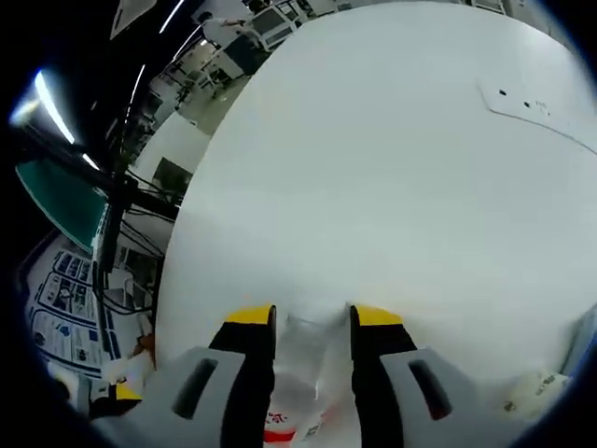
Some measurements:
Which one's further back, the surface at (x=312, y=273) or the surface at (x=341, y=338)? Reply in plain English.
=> Seen from the camera, of the surface at (x=312, y=273) and the surface at (x=341, y=338) the further one is the surface at (x=312, y=273).
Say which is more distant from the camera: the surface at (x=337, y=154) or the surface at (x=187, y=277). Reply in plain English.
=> In terms of distance to the camera, between the surface at (x=337, y=154) and the surface at (x=187, y=277) the larger belongs to the surface at (x=187, y=277).
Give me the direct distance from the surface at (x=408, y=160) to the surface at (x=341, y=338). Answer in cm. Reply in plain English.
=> Taking depth into account, the surface at (x=408, y=160) and the surface at (x=341, y=338) are 14.4 cm apart.
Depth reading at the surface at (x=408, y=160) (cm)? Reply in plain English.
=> From the lens, the surface at (x=408, y=160) is about 13.9 cm away.
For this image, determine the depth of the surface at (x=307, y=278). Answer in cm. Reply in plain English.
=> The camera sees the surface at (x=307, y=278) at a depth of 14.9 cm.
